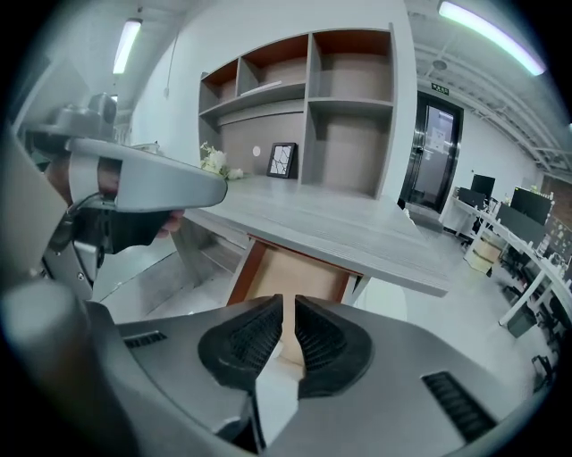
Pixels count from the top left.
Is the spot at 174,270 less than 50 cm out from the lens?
no
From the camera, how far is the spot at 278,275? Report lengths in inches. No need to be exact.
Somewhere near 11 in.
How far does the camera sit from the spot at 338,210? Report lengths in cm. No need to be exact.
Around 25 cm.
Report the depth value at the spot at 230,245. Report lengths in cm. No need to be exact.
Around 80 cm.
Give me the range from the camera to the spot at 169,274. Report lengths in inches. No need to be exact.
Estimated at 26 in.
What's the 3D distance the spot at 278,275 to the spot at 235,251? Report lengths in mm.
My estimate is 594 mm.
